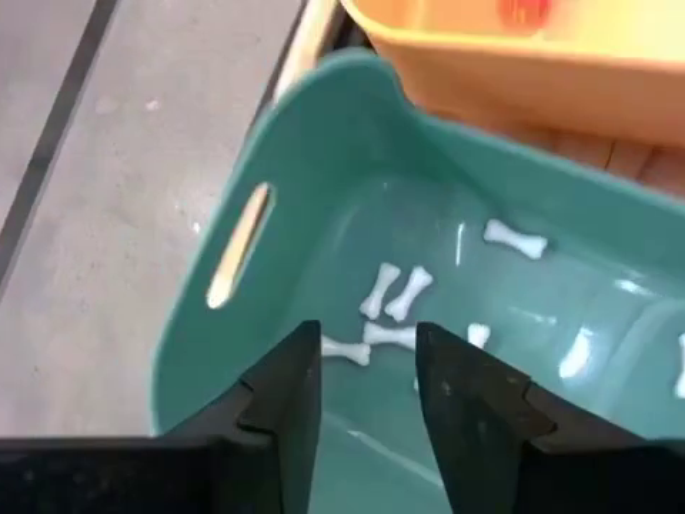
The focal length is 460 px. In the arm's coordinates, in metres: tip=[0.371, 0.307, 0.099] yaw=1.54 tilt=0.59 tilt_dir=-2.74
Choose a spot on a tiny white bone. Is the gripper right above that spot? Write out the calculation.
Tiny white bone: at (354, 351)
Spot straight below the gripper: (412, 344)
Gap right in the picture ≈ -0.025 m
Gap up in the picture ≈ -0.003 m
Picture right, in the arm's axes = (cos(yaw), sin(yaw)) = (cos(1.54), sin(1.54)) = (0.031, 1.000)
Picture up, in the arm's axes = (-sin(yaw), cos(yaw)) = (-1.000, 0.031)
Move = gap right × picture right + gap up × picture up = -0.025 × (0.031, 1.000) + (-0.003) × (-1.000, 0.031) = (0.002, -0.025) m
Goal = tip + move = (0.371, 0.307) + (0.002, -0.025) = (0.373, 0.282) m
Length of the move = √(0.002² + (-0.025)²) = 0.025 m
Lined up (within 0.02 m)? 0.025 ≥ 0.02, so no
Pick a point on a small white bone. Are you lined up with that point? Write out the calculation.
Small white bone: at (528, 243)
Spot straight below the gripper: (412, 344)
Gap right in the picture ≈ 0.050 m
Gap up in the picture ≈ 0.041 m
Picture right, in the arm's axes = (cos(yaw), sin(yaw)) = (cos(1.54), sin(1.54)) = (0.031, 1.000)
Picture up, in the arm's axes = (-sin(yaw), cos(yaw)) = (-1.000, 0.031)
Move = gap right × picture right + gap up × picture up = 0.050 × (0.031, 1.000) + 0.041 × (-1.000, 0.031) = (-0.039, 0.051) m
Goal = tip + move = (0.371, 0.307) + (-0.039, 0.051) = (0.332, 0.358) m
Length of the move = √((-0.039)² + 0.051²) = 0.064 m
Lined up (within 0.02 m)? 0.064 ≥ 0.02, so no
